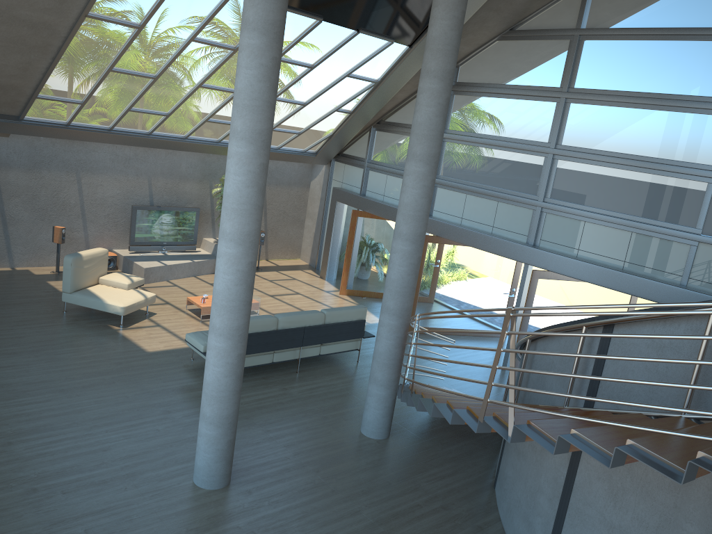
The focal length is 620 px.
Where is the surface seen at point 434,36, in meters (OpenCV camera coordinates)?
(0.86, -2.52, 6.73)

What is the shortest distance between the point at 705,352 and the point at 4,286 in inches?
444

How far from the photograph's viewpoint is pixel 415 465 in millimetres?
7265

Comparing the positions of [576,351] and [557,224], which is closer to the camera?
[576,351]

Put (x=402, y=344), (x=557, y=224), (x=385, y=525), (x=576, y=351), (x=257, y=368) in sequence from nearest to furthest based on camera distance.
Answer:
(x=576, y=351)
(x=385, y=525)
(x=402, y=344)
(x=257, y=368)
(x=557, y=224)

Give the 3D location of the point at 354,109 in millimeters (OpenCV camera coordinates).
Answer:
(-22, -3254, 12739)

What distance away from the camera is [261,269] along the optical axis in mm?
15304

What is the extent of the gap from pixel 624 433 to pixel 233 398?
3.74 m

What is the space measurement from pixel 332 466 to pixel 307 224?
10.4 m

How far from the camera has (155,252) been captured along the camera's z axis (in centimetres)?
1382

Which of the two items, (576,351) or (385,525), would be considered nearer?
(576,351)

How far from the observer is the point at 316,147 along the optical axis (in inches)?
575

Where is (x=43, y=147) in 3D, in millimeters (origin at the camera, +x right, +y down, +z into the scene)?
(-6151, -2347, 12134)

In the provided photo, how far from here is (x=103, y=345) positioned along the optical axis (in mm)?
9290

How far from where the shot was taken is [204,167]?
1449cm

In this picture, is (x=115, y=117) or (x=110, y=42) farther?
(x=115, y=117)

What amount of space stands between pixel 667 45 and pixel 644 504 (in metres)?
6.94

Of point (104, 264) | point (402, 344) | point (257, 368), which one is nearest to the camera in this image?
point (402, 344)

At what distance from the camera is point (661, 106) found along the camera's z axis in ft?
29.0

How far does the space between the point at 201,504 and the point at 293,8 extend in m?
6.72

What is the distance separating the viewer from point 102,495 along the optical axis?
5852 millimetres

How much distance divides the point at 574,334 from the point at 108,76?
8.94 m

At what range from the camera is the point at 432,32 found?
6756 millimetres
